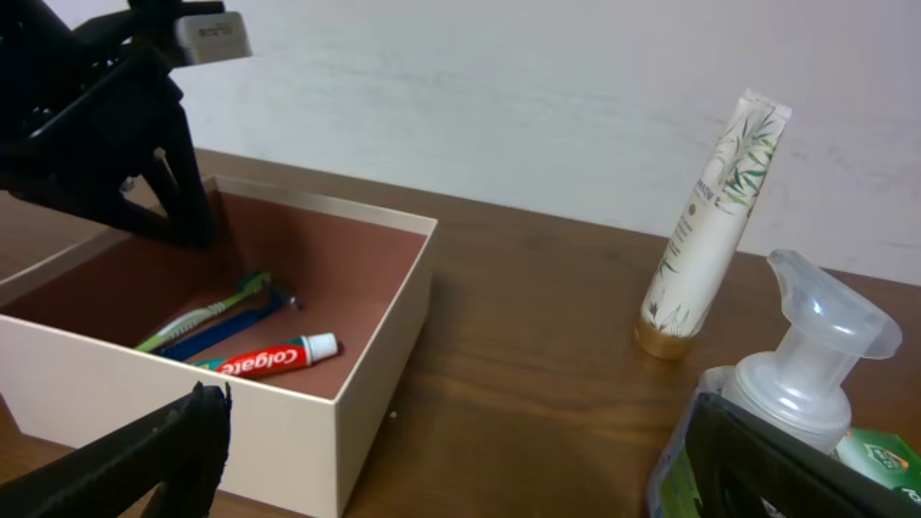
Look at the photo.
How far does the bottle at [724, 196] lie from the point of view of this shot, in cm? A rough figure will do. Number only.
31
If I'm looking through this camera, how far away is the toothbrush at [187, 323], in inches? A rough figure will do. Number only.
13
